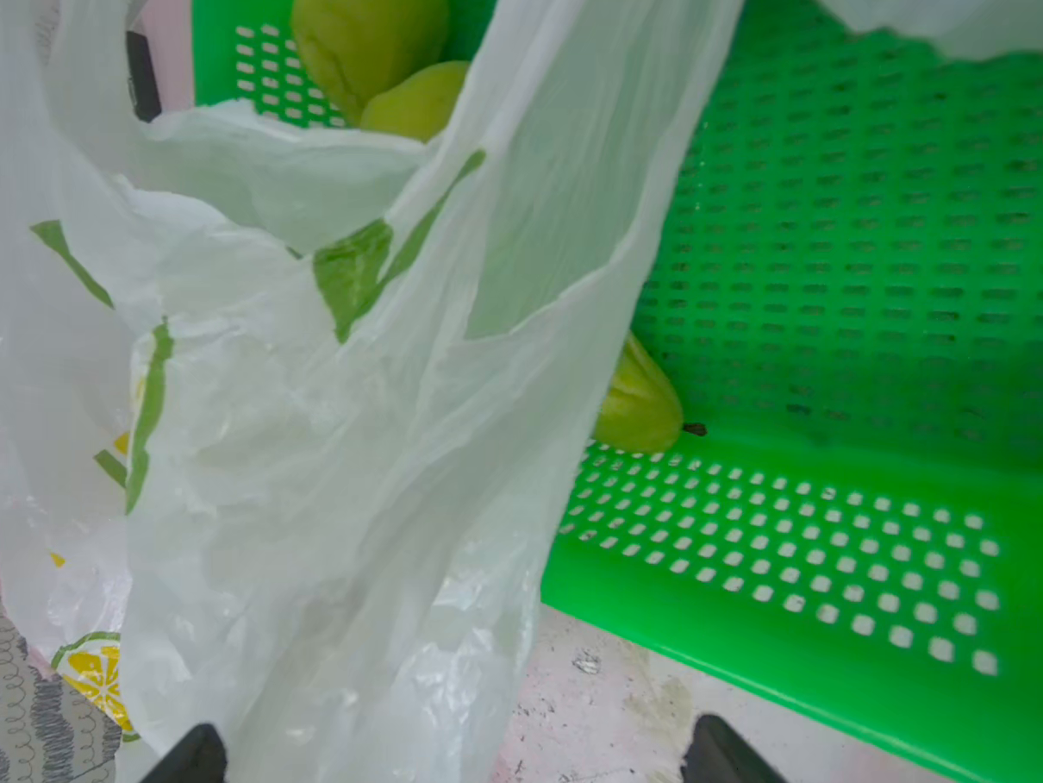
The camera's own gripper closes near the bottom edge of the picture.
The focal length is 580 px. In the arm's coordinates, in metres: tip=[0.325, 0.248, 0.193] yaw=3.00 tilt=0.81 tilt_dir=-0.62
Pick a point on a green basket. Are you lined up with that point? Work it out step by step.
Green basket: pixel (960, 312)
Spot straight below the gripper: (662, 596)
Error right in the image ≈ 0.051 m
Error up in the image ≈ 0.072 m
Image right, in the arm's axes = (cos(yaw), sin(yaw)) = (cos(3.00), sin(3.00)) = (-0.990, 0.141)
Image up, in the arm's axes = (-sin(yaw), cos(yaw)) = (-0.141, -0.990)
Move = error right · image right + error up · image up = 0.051 · (-0.990, 0.141) + 0.072 · (-0.141, -0.990) = (-0.061, -0.064) m
New position = tip + move = (0.325, 0.248) + (-0.061, -0.064) = (0.264, 0.184) m
Distance to move = √((-0.061)² + (-0.064)²) = 0.088 m
Lined up (within 0.02 m)? 0.088 ≥ 0.02, so no
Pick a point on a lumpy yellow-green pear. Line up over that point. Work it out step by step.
Lumpy yellow-green pear: pixel (368, 14)
Spot straight below the gripper: (662, 596)
Error right in the image ≈ -0.143 m
Error up in the image ≈ 0.190 m
Image right, in the arm's axes = (cos(yaw), sin(yaw)) = (cos(3.00), sin(3.00)) = (-0.990, 0.141)
Image up, in the arm's axes = (-sin(yaw), cos(yaw)) = (-0.141, -0.990)
Move = error right · image right + error up · image up = -0.143 · (-0.990, 0.141) + 0.190 · (-0.141, -0.990) = (0.115, -0.208) m
New position = tip + move = (0.325, 0.248) + (0.115, -0.208) = (0.440, 0.040) m
Distance to move = √(0.115² + (-0.208)²) = 0.238 m
Lined up to begin with (within 0.02 m)? 0.238 ≥ 0.02, so no
